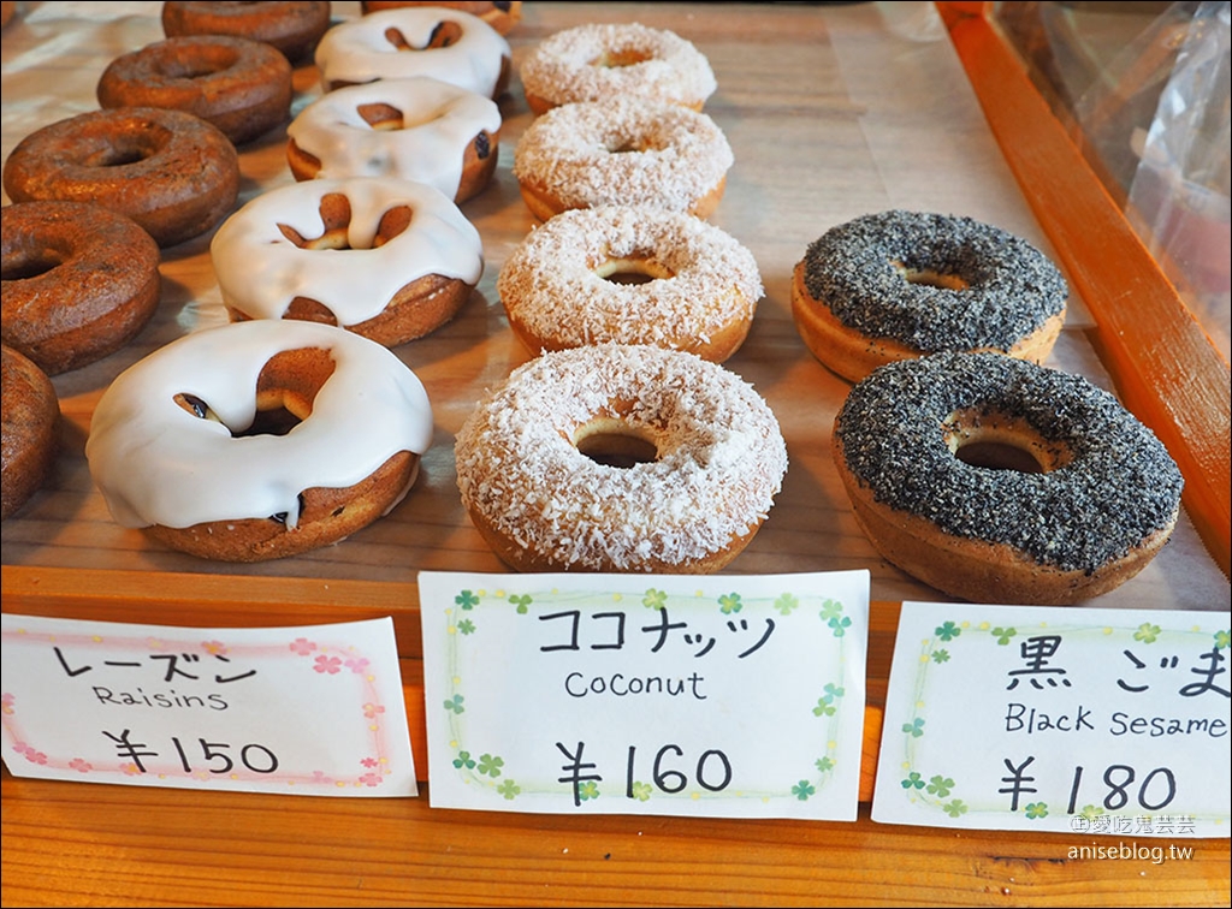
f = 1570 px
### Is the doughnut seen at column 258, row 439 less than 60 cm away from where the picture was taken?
Yes.

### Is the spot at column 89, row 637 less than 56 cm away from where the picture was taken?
Yes.

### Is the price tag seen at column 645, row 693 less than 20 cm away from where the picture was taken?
No.

